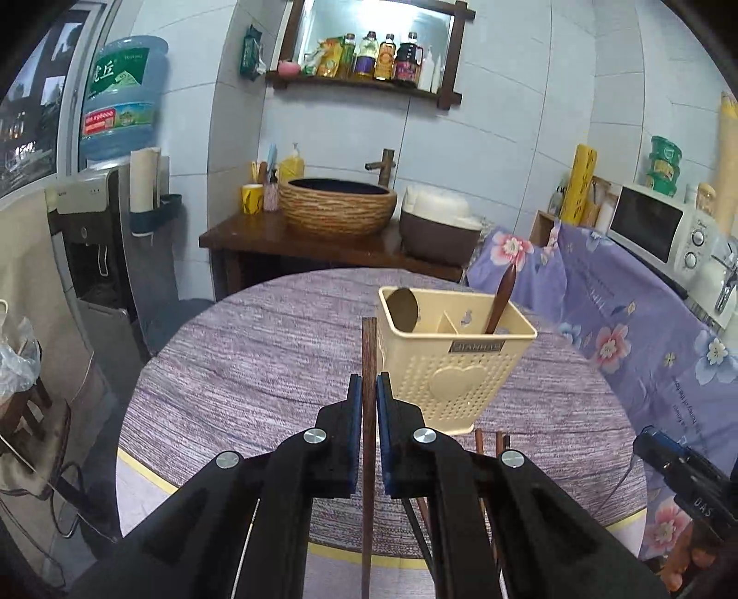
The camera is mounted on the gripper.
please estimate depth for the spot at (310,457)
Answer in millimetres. 69 millimetres
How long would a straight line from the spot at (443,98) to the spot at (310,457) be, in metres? 1.184 metres
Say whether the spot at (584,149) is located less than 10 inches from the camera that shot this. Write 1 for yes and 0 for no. 0
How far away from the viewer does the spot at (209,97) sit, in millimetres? 547 millimetres
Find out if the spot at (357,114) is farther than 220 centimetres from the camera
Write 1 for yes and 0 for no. 0
